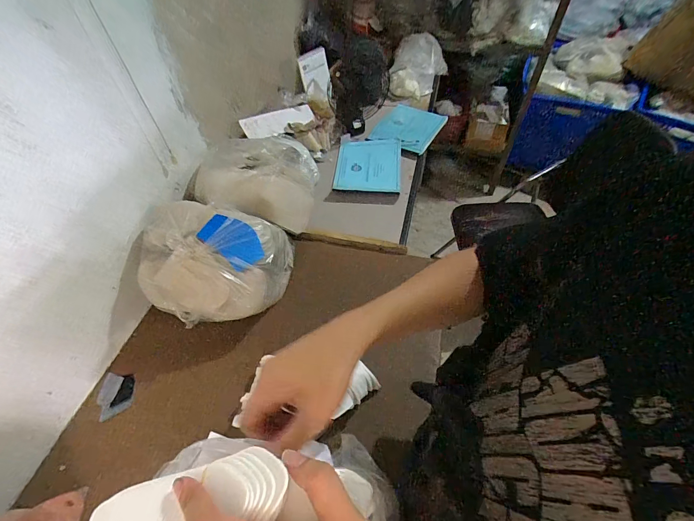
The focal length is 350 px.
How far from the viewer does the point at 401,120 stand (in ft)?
4.53

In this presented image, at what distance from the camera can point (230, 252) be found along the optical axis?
0.73 meters

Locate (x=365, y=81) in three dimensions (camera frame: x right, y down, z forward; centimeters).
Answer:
(7.5, -72.5, 140.4)

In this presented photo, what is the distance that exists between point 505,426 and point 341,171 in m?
0.96

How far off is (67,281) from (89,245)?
0.08 meters

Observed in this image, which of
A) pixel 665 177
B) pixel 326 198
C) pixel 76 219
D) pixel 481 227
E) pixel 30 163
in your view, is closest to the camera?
pixel 30 163

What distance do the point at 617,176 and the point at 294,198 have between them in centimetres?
177.4

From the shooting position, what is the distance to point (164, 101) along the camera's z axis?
0.85 meters

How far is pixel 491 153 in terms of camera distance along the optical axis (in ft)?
6.88

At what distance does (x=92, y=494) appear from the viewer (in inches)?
25.48

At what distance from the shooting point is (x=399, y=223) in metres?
1.13

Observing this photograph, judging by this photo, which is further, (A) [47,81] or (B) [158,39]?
(B) [158,39]

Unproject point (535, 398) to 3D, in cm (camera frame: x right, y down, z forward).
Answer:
(14.1, 10.3, 25.9)

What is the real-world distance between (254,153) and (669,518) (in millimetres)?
1004

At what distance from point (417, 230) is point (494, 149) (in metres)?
0.65

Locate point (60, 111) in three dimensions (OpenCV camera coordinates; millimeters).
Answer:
(-511, -265, 617)

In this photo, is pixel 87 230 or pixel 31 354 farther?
pixel 87 230

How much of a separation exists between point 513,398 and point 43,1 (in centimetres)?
86.2

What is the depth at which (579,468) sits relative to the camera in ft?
0.69

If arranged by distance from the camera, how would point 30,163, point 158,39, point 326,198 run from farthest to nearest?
point 326,198 → point 158,39 → point 30,163

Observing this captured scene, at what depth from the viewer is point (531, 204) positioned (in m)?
1.65

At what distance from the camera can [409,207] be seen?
1.11 meters

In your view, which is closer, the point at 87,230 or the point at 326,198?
the point at 87,230
